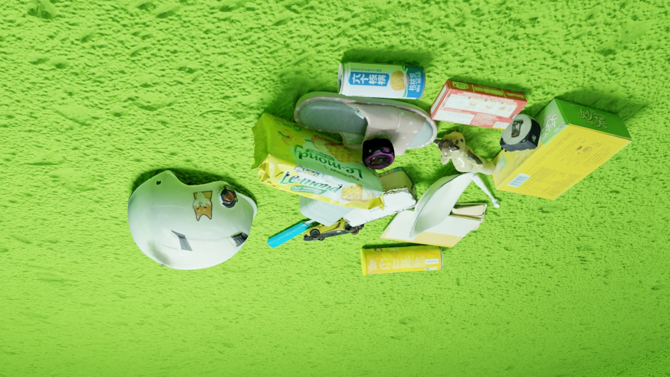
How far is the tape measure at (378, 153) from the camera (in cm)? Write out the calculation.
Edges: (362, 153), (394, 153)
Real size across the line of sight ≈ 5.8 cm
Apparent size = 394 − 362 = 32 px
Focal length ≈ 480 px
Distance from the camera = focal length × real size / apparent size = 480 × 5.8 / 32 = 87.0 cm
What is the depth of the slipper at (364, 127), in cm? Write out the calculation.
Edges: (293, 113), (436, 134)
Real size across the line of sight ≈ 25.9 cm
Apparent size = √((436 − 293)² + (134 − 113)²) = 145 px
Distance from the camera = focal length × real size / apparent size = 480 × 25.9 / 145 = 85.7 cm
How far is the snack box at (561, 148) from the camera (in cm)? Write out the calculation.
Edges: (501, 190), (603, 111)
Real size across the line of sight ≈ 25.2 cm
Apparent size = √((603 − 501)² + (190 − 111)²) = 129 px
Distance from the camera = focal length × real size / apparent size = 480 × 25.2 / 129 = 93.8 cm
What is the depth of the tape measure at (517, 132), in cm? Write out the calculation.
Edges: (502, 132), (540, 132)
Real size across the line of sight ≈ 7.1 cm
Apparent size = 540 − 502 = 38 px
Distance from the camera = focal length × real size / apparent size = 480 × 7.1 / 38 = 89.7 cm
